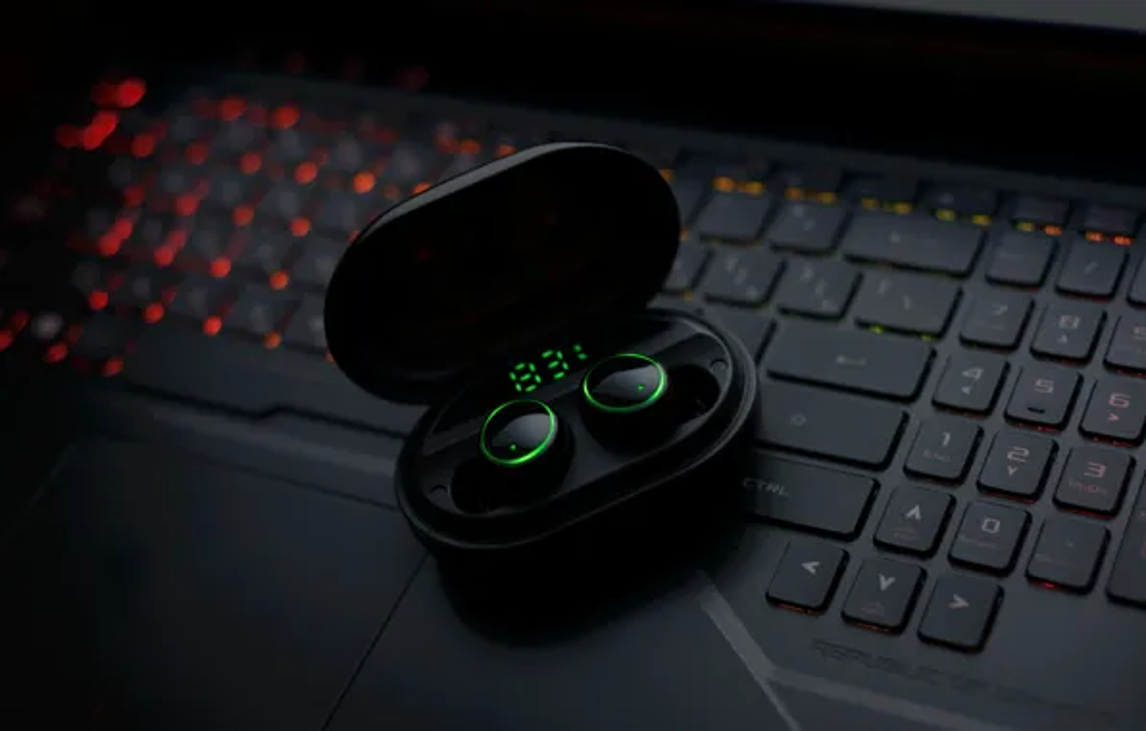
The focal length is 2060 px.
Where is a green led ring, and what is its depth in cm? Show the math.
Location: (533, 451)
Edge pixels: (481, 449), (556, 424)
Span in the image = sqrt((556 - 481)^2 + (449 - 424)^2) = 79 px
True span: about 1.5 cm
Distance from the camera = focal length * true span / span in the image = 2060 * 1.5 / 79 = 39.1 cm
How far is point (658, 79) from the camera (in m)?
0.51
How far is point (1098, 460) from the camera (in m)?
0.40
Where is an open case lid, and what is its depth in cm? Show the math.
Location: (498, 268)
Edge pixels: (329, 345), (668, 187)
Span in the image = sqrt((668 - 329)^2 + (345 - 187)^2) = 374 px
True span: about 7.8 cm
Distance from the camera = focal length * true span / span in the image = 2060 * 7.8 / 374 = 43.0 cm
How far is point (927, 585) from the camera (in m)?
0.39
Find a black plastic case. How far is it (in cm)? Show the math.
Location: (522, 310)
Edge pixels: (429, 191), (656, 518)
Span in the image = sqrt((656 - 429)^2 + (518 - 191)^2) = 398 px
True span: about 8.2 cm
Distance from the camera = focal length * true span / span in the image = 2060 * 8.2 / 398 = 42.4 cm
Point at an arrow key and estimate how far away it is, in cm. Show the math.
Location: (806, 576)
Edge pixels: (779, 604), (835, 547)
Span in the image = sqrt((835 - 779)^2 + (604 - 547)^2) = 80 px
True span: about 1.5 cm
Distance from the camera = focal length * true span / span in the image = 2060 * 1.5 / 80 = 38.6 cm
